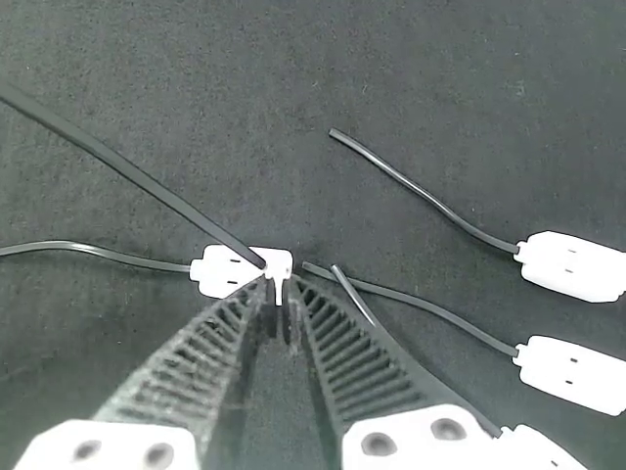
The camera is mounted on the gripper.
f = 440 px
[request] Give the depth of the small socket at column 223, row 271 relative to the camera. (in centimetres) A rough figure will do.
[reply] Roughly 24 cm.
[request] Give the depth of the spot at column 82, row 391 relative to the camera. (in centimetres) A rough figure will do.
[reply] Roughly 25 cm.
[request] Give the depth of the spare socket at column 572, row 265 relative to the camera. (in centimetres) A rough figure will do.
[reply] Roughly 24 cm.
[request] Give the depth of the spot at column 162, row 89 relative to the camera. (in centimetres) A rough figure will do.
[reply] Roughly 28 cm.
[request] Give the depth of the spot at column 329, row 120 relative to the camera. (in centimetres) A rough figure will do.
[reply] Roughly 28 cm.
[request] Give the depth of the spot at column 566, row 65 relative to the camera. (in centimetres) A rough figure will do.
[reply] Roughly 29 cm.
